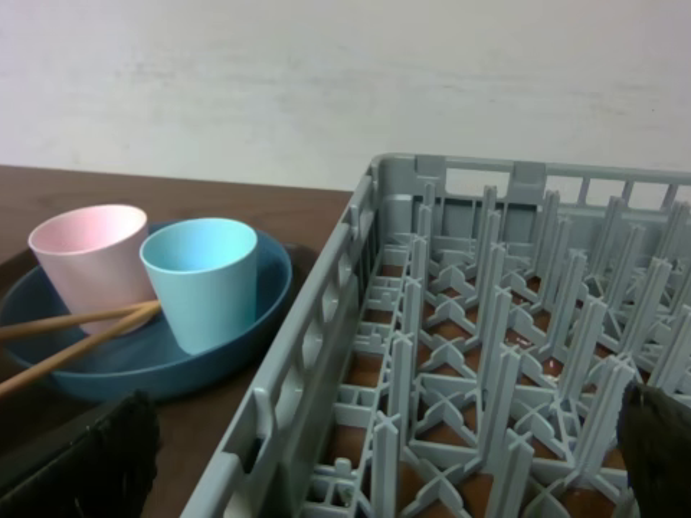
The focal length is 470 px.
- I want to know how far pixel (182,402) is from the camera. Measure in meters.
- 0.315 meters
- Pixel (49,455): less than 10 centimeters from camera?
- Yes
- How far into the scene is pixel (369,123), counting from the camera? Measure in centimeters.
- 59.2 centimeters
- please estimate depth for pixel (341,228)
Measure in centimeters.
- 31.1 centimeters
